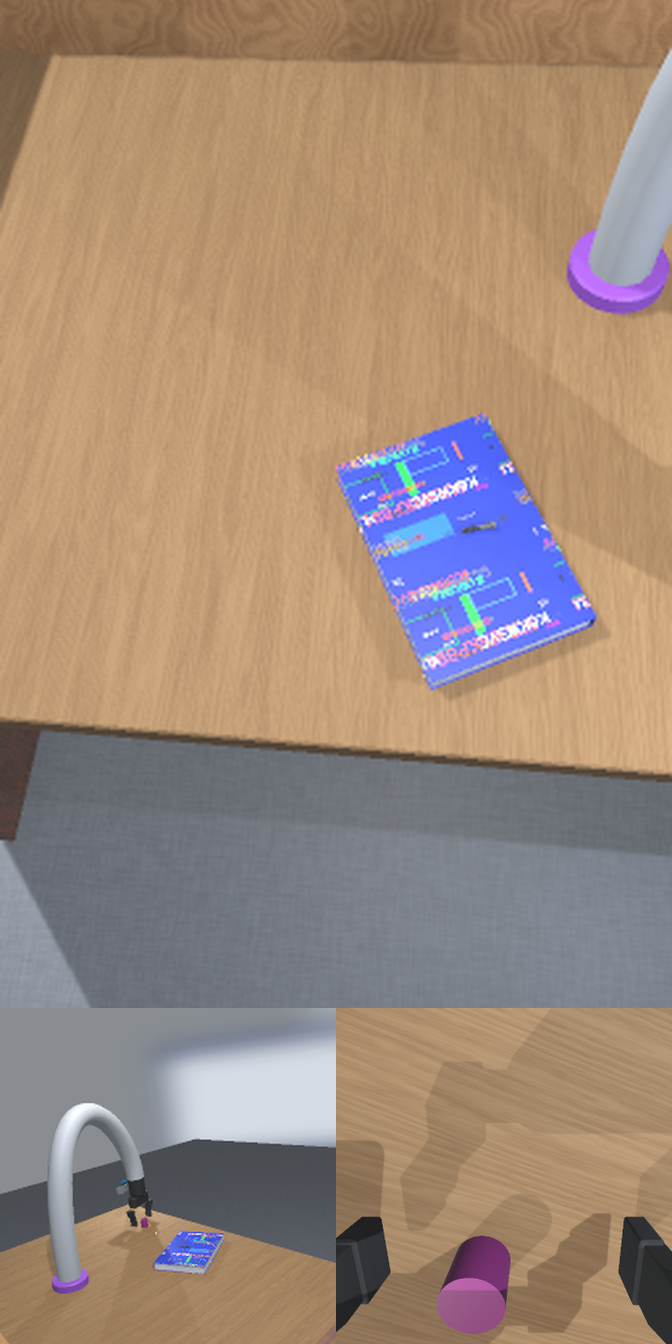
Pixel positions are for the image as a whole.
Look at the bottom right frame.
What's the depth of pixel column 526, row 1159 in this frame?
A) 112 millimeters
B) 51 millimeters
A
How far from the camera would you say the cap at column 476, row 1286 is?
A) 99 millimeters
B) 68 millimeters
A
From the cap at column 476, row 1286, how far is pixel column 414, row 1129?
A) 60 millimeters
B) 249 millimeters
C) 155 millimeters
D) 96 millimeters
A
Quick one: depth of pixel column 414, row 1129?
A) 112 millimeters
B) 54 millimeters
A
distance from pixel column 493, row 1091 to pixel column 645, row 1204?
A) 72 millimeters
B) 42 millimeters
A
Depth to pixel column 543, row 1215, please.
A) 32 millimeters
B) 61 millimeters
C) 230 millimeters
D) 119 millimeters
D
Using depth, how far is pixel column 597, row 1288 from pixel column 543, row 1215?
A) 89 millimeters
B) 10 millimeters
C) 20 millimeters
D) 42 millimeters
D
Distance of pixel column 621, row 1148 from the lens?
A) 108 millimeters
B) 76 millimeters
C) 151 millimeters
A
